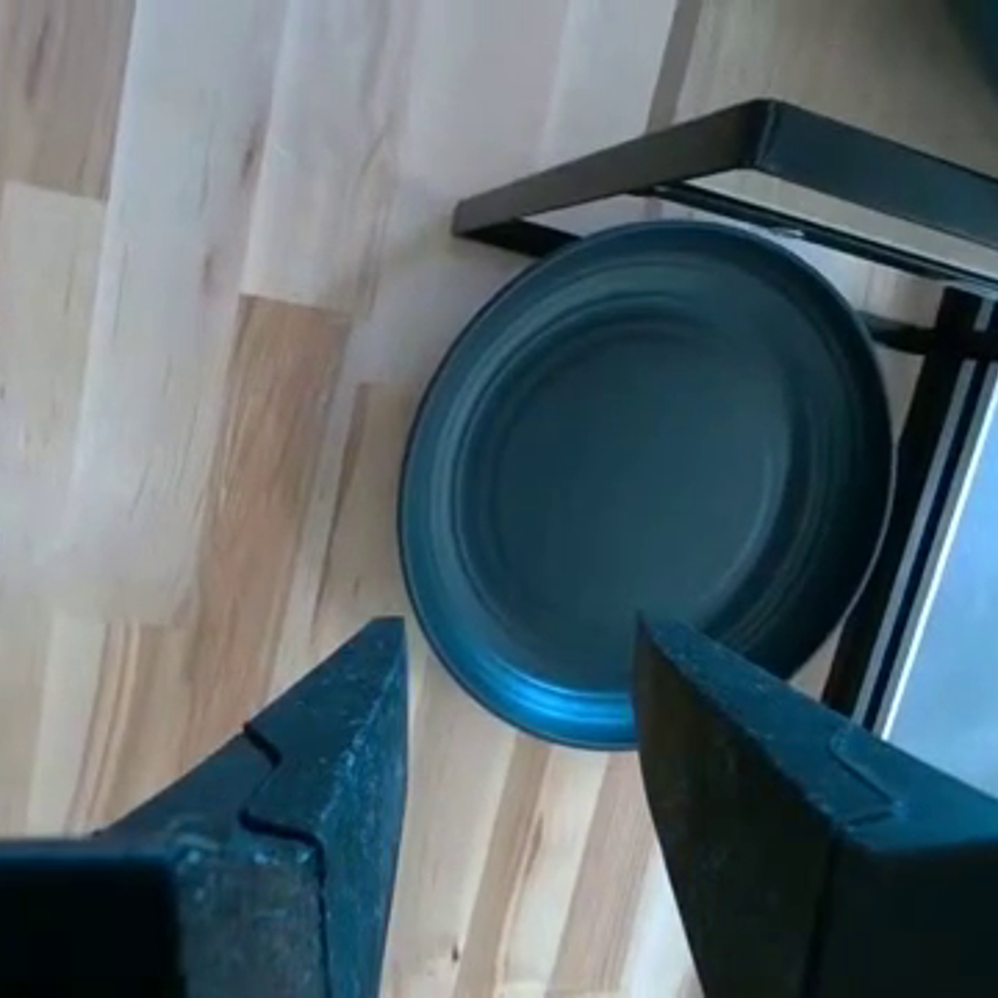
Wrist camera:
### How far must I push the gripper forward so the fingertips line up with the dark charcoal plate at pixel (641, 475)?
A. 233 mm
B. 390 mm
A.

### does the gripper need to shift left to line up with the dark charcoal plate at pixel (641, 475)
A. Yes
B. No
B.

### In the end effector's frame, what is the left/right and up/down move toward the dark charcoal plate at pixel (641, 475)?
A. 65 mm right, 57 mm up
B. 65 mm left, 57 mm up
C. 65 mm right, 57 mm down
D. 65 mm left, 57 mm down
C.

